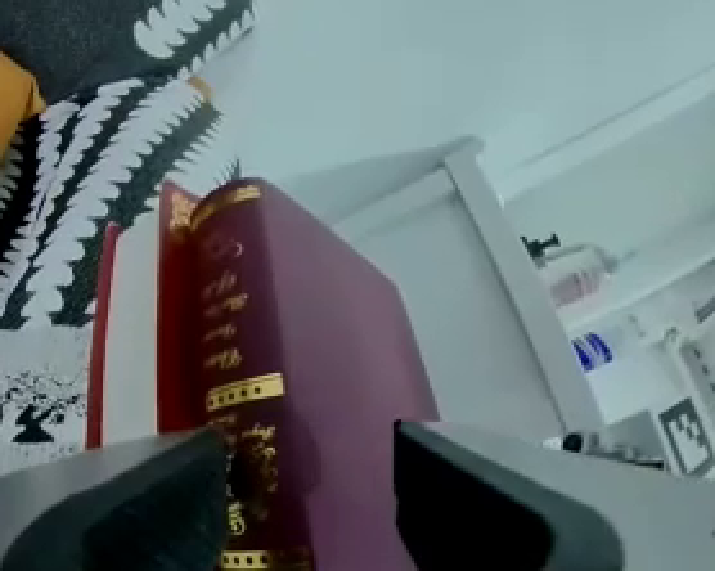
The distance between the camera and pixel (613, 124) comes out to seventy centimetres.
Pixel (471, 243) lies at roughly sixty centimetres from the camera.
From the viewpoint of this photo, pixel (83, 376) is sixteen centimetres away.
As the crow flies, pixel (592, 351) to pixel (34, 394) is sixty-seven centimetres.
Measured from the camera, pixel (592, 351) sits behind pixel (16, 435) by forty-one centimetres.
The camera sees pixel (34, 394) at a depth of sixteen centimetres.
